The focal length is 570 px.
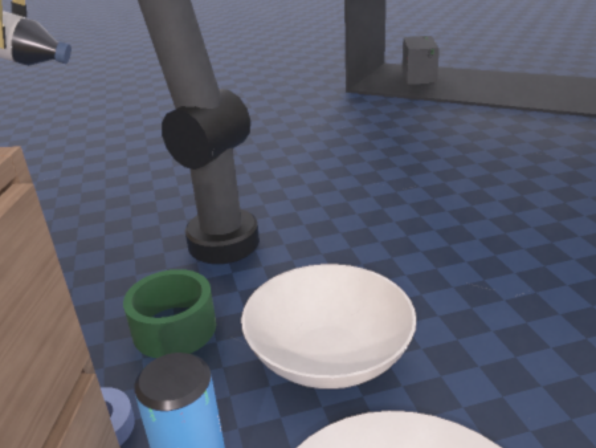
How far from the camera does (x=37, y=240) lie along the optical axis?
0.312m

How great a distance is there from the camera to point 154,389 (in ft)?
1.243

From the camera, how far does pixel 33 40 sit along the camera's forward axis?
801 mm

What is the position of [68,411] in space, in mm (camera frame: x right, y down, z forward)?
(-146, 119, 354)

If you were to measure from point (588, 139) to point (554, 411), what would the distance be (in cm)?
63.7

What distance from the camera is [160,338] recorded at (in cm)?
57.9

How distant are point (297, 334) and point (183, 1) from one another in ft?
1.253

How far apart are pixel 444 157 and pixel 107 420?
2.417 ft

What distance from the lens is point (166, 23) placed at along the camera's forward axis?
61.4cm

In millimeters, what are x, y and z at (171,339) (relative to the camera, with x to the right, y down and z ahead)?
(-131, 120, 581)

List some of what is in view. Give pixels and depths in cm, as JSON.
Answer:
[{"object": "bottle", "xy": [19, 35], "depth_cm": 79.2}]

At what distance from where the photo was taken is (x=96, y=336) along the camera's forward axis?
2.066 ft

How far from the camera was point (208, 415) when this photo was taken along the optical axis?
0.391 metres

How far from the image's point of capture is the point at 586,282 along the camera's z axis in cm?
66.7

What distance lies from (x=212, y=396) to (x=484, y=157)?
72.0 cm
